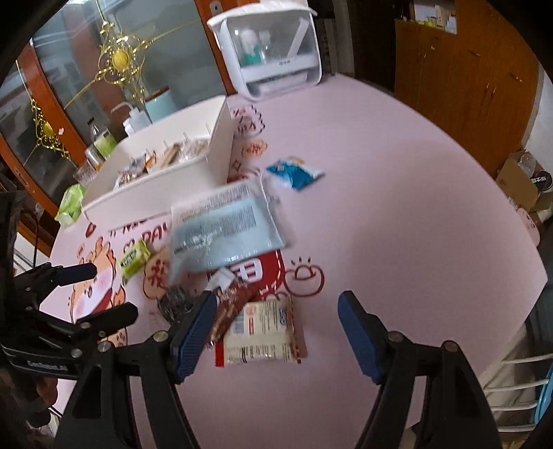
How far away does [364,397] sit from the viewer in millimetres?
140

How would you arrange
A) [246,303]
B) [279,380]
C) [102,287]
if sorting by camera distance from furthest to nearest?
[102,287] > [246,303] > [279,380]

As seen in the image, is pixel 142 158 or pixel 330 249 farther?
pixel 142 158

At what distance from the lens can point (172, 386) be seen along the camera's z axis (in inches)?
1.91

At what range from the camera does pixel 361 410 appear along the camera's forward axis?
0.434ft

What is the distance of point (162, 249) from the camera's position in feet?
0.91

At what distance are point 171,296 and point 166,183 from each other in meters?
0.15

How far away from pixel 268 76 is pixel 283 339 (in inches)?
22.34

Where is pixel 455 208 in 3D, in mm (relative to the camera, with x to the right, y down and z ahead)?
(253, -42, 218)

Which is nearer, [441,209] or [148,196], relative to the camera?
[441,209]

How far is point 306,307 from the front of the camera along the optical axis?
19.9 centimetres

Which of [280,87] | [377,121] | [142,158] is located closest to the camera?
[377,121]

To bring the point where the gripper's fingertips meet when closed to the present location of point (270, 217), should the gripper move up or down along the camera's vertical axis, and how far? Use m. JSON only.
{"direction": "up", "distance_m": 0.060}

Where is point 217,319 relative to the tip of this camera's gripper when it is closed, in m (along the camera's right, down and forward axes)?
(-0.059, 0.042, 0.059)

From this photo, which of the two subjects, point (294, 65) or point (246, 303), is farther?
point (294, 65)

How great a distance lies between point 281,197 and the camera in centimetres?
28.2

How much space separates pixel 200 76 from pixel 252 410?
0.84 metres

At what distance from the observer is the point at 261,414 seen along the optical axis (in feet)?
0.48

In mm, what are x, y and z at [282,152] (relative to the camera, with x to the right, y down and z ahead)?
(9, -145, 339)

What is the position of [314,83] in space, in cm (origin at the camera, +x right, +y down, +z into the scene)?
(11.2, -46.1, 49.8)

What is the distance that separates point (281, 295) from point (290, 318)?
31 mm

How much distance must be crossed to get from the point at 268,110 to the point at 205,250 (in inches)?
15.68

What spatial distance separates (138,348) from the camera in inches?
2.42

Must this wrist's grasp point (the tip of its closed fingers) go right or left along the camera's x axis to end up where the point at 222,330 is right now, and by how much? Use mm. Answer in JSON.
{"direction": "left", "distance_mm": 53}

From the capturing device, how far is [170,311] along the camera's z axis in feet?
0.67

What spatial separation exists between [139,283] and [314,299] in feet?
0.78

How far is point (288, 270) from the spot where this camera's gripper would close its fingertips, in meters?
0.10
